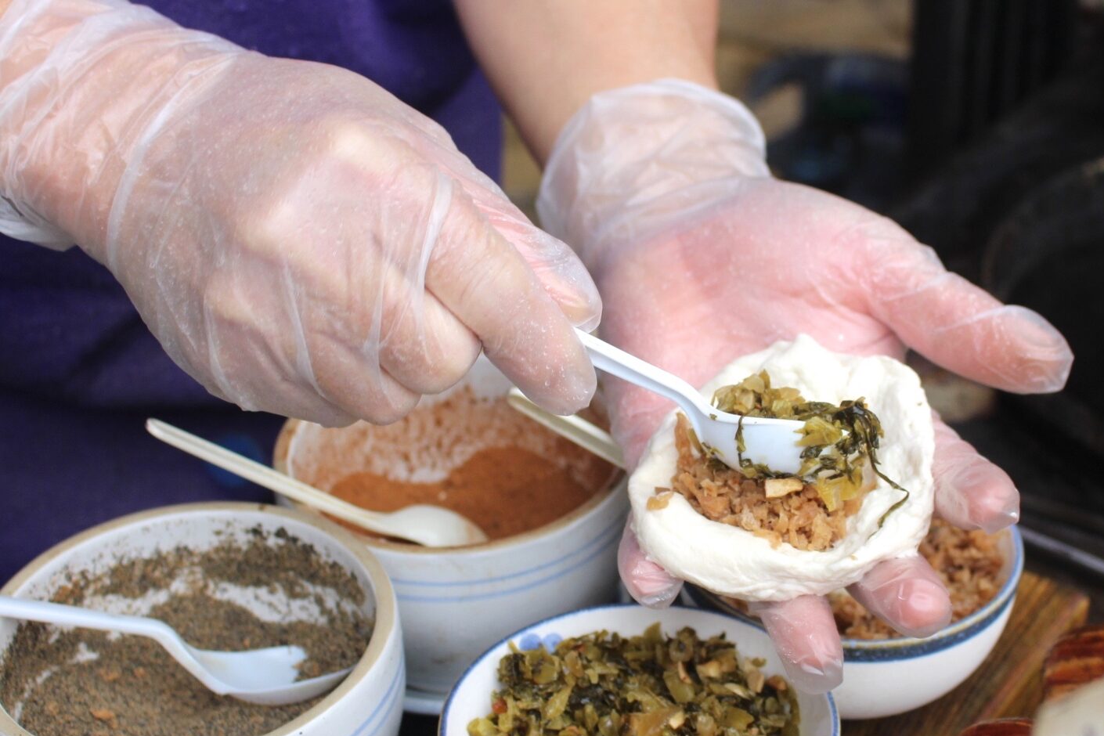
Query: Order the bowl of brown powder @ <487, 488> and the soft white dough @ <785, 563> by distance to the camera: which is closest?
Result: The soft white dough.
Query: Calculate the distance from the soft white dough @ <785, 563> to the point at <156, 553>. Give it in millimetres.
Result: 202 mm.
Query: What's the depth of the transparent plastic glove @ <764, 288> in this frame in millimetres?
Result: 565 mm.
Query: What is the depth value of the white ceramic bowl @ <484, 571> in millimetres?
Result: 516 mm.
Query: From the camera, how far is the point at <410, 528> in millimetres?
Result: 553 mm.
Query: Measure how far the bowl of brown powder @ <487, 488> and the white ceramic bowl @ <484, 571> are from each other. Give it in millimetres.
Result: 85 mm.
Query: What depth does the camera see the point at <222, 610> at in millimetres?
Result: 532 mm.
